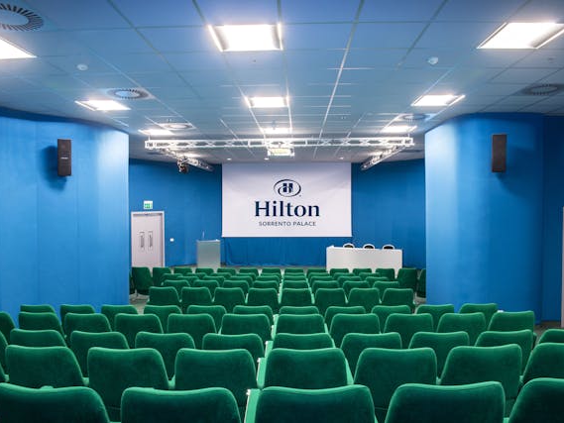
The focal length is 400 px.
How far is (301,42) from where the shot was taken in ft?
15.6

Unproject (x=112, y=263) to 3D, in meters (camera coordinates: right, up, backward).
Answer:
(-4.08, -1.24, -9.60)

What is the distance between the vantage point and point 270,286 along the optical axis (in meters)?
7.72

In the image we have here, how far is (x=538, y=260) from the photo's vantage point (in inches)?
324

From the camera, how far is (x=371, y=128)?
10.3 meters

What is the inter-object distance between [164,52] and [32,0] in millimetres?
1567

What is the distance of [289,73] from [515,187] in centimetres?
541

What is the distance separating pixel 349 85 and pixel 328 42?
1.82 meters

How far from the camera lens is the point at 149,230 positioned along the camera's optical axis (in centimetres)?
1617

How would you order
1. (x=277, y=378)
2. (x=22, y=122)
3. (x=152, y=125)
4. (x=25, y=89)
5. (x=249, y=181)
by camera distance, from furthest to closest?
(x=249, y=181), (x=152, y=125), (x=22, y=122), (x=25, y=89), (x=277, y=378)

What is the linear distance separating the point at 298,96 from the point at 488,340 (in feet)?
16.4

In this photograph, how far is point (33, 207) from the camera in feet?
26.9

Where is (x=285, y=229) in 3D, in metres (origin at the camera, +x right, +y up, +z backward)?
(0.17, -0.76, -16.94)

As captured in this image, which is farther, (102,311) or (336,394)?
(102,311)

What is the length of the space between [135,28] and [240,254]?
1427 centimetres

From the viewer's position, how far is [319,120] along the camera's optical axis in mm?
9279

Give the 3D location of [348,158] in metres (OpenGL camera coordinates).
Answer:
(2.65, 2.09, -15.96)

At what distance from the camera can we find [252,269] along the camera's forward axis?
1051 centimetres

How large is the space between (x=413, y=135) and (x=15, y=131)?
9629mm

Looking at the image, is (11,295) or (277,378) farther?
(11,295)

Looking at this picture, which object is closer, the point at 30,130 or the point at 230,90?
the point at 230,90

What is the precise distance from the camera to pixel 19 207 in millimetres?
7909

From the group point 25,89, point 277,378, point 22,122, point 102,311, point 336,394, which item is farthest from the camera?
point 22,122
